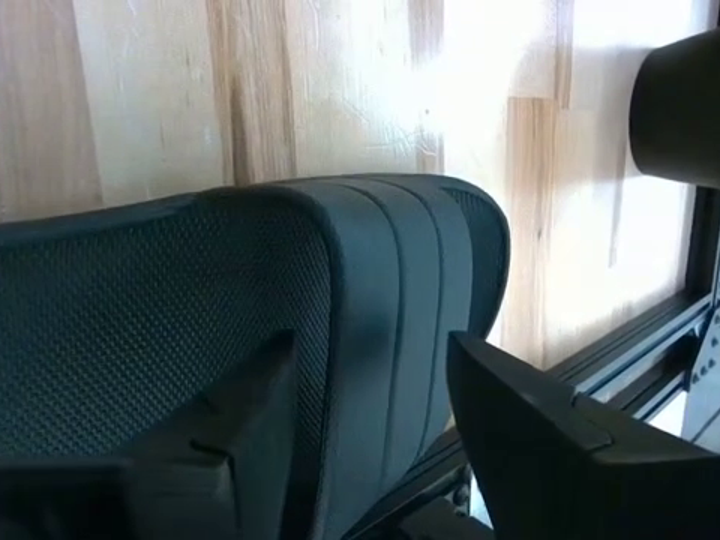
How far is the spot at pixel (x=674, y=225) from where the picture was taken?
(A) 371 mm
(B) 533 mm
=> A
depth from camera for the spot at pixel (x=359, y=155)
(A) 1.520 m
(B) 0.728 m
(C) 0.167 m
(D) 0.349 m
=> C
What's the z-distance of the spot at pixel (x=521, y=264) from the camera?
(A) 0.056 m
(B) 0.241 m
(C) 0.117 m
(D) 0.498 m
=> B
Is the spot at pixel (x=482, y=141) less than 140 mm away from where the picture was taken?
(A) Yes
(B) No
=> B
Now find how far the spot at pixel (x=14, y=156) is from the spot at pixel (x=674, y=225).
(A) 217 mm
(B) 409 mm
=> B
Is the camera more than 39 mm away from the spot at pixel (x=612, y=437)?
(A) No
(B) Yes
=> B
